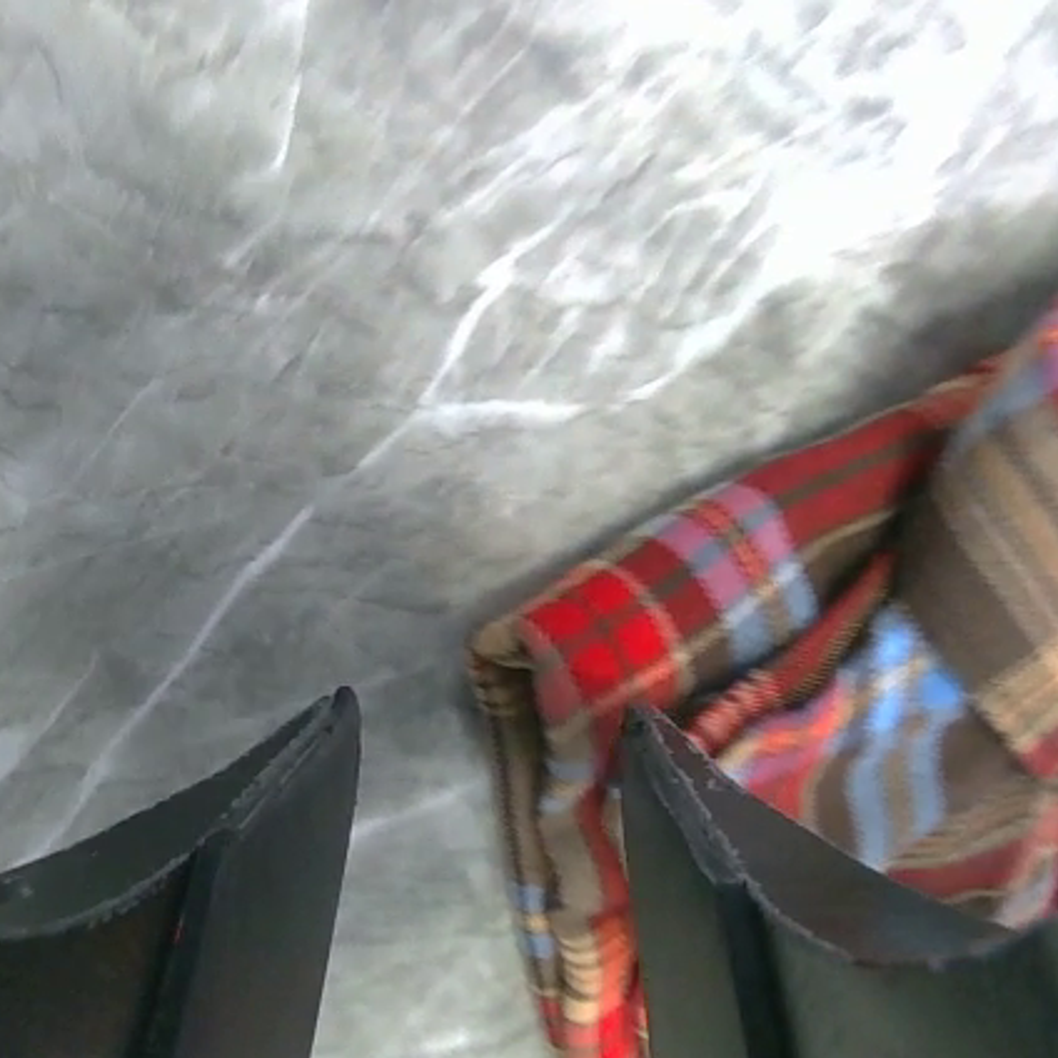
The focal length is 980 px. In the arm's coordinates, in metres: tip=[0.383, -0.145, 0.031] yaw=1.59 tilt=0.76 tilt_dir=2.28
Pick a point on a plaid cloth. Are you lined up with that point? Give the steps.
Plaid cloth: at (996, 630)
Going straight down, the gripper lands at: (419, 669)
Gap right in the picture ≈ 0.090 m
Gap up in the picture ≈ 0.001 m
Picture right, in the arm's axes = (cos(yaw), sin(yaw)) = (cos(1.59), sin(1.59)) = (-0.019, 1.000)
Picture up, in the arm's axes = (-sin(yaw), cos(yaw)) = (-1.000, -0.019)
Move = gap right × picture right + gap up × picture up = 0.090 × (-0.019, 1.000) + 0.001 × (-1.000, -0.019) = (-0.003, 0.090) m
New position = tip + move = (0.383, -0.145) + (-0.003, 0.090) = (0.380, -0.055) m
Length of the move = √((-0.003)² + 0.090²) = 0.090 m
Lined up (within 0.02 m)? 0.090 ≥ 0.02, so no
